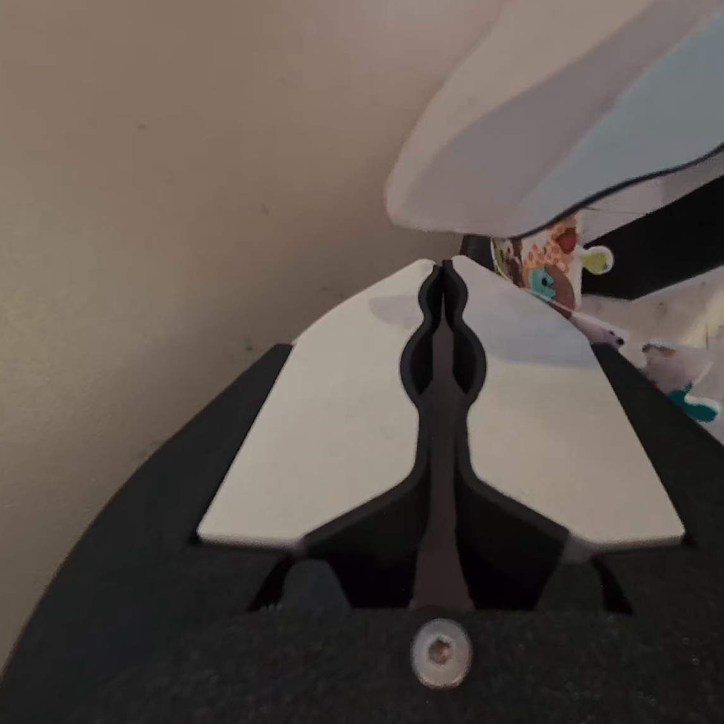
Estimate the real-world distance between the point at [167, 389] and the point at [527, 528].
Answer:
Looks like 9.7 centimetres.
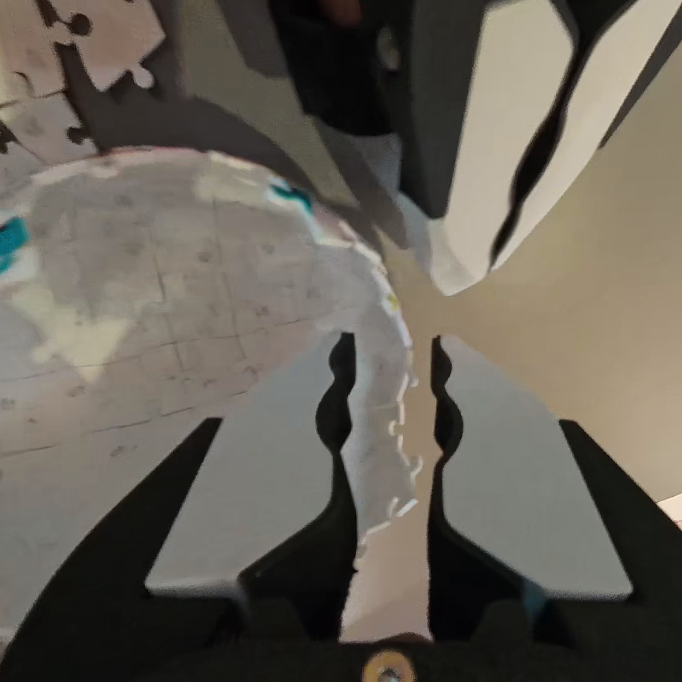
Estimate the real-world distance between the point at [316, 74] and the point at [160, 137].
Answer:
Looks like 9.4 centimetres.
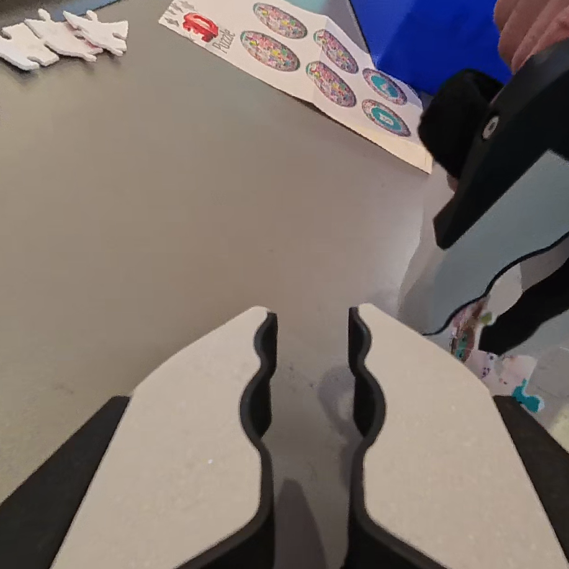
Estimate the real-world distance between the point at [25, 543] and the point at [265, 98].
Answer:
Looks like 31.8 centimetres.
